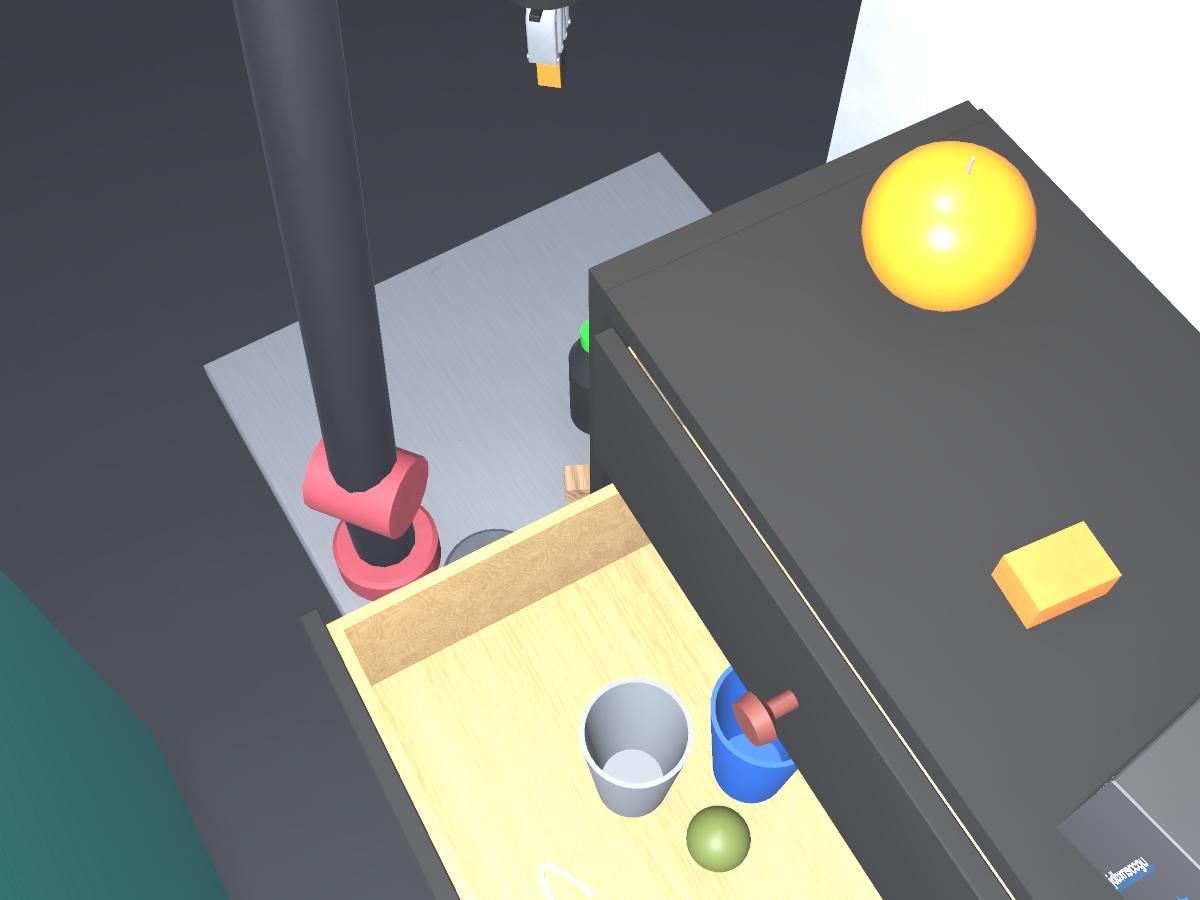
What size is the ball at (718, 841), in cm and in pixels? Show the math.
True size ≈ 3.9 cm
Opposite edges: (718, 805), (718, 871)
Size in pixels = 871 − 805 = 66 px
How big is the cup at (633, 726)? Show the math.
True size ≈ 7.9 cm
Opposite edges: (617, 680), (661, 802)
Size in pixels = √((661 − 617)² + (802 − 680)²) = 130 px
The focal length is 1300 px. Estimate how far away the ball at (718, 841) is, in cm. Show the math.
Distance = focal length × true size / size in pixels = 1300 × 3.9 / 66 = 76.8 cm
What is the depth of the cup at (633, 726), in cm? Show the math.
Distance = focal length × true size / size in pixels = 1300 × 7.9 / 130 = 79.0 cm
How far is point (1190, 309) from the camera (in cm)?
114.7
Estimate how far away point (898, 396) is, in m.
0.64
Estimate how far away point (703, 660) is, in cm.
88.2
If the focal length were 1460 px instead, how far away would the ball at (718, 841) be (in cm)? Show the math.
Distance = focal length × true size / size in pixels = 1460 × 3.9 / 66 = 86.3 cm
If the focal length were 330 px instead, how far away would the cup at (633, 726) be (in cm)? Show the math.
Distance = focal length × true size / size in pixels = 330 × 7.9 / 130 = 20.1 cm
